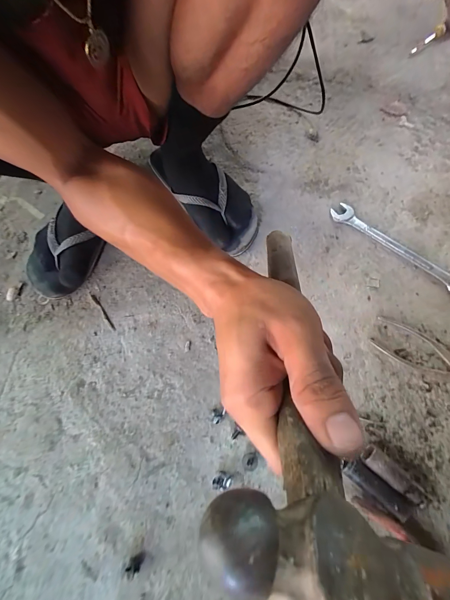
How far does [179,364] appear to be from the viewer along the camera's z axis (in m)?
0.39

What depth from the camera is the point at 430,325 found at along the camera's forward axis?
1.293ft

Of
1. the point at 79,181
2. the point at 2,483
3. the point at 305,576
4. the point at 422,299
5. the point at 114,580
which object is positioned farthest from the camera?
the point at 422,299

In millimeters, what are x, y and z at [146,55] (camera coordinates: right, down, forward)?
(-80, -249, 278)

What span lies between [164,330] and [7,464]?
0.26m

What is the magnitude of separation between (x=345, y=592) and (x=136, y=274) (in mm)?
433

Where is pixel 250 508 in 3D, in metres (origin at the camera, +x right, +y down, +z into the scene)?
(0.008, 0.065, 0.085)

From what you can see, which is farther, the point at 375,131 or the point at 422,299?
the point at 375,131

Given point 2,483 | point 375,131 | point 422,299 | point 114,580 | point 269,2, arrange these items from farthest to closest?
point 375,131 → point 422,299 → point 2,483 → point 114,580 → point 269,2

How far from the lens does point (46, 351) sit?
404 mm

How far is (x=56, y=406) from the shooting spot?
375 mm

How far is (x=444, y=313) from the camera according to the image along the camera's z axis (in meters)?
0.40

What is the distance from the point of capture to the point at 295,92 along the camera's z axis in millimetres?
584

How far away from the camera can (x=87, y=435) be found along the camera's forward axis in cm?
36.2

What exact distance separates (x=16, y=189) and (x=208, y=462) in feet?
1.86

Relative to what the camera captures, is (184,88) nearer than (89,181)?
No

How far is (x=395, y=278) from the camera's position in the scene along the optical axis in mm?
423

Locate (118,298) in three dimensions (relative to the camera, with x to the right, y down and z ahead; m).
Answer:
(-0.170, -0.003, 0.434)

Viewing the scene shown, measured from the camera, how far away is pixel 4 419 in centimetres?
37.1

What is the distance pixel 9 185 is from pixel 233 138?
0.43 metres

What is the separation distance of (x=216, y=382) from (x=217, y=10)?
377 mm

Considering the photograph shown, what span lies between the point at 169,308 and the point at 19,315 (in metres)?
0.24

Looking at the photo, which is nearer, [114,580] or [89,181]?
[89,181]
